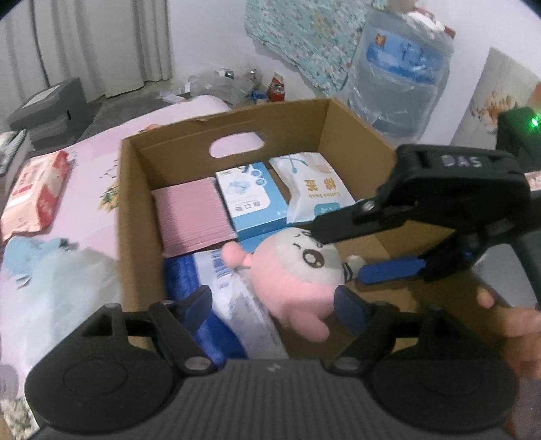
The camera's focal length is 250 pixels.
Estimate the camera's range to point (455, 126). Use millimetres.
575
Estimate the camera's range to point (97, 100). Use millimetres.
1598
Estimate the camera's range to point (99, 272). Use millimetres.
166
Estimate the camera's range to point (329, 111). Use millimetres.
326
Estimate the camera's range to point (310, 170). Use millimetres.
317
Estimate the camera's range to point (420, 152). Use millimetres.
98
